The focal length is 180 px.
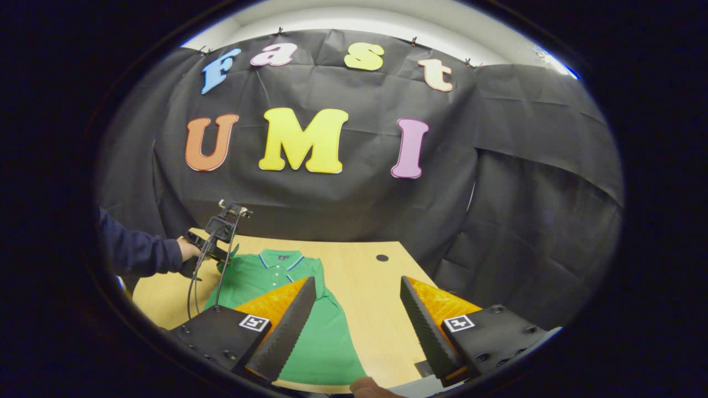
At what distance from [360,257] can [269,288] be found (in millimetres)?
392

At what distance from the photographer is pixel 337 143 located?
2.309 ft

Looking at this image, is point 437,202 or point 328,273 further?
point 437,202

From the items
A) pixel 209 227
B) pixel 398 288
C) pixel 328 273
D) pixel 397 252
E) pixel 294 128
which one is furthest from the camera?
pixel 397 252

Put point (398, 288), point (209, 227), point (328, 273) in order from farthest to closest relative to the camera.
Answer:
point (328, 273) > point (398, 288) > point (209, 227)

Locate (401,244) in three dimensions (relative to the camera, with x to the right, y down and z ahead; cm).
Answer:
(23.9, 23.4, 88.5)

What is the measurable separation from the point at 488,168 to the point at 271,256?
109.5cm

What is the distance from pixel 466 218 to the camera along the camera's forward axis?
823 mm

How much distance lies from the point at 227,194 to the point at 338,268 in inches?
23.93

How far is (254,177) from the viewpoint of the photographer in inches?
26.31

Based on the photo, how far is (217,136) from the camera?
22.93 inches

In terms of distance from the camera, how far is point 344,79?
646 millimetres

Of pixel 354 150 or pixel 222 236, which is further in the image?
pixel 354 150

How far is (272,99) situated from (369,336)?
3.381 feet

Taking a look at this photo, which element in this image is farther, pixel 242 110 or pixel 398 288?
pixel 242 110

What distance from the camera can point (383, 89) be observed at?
681 mm

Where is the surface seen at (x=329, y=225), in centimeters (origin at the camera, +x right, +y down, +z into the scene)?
(-11.5, 11.0, 79.4)

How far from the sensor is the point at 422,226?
33.93 inches

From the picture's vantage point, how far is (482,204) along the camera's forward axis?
737 millimetres

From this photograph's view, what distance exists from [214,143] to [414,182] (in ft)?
3.20

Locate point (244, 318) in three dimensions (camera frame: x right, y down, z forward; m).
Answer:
(-0.059, 0.069, 0.061)

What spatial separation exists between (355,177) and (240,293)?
654 mm

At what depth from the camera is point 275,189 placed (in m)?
0.70
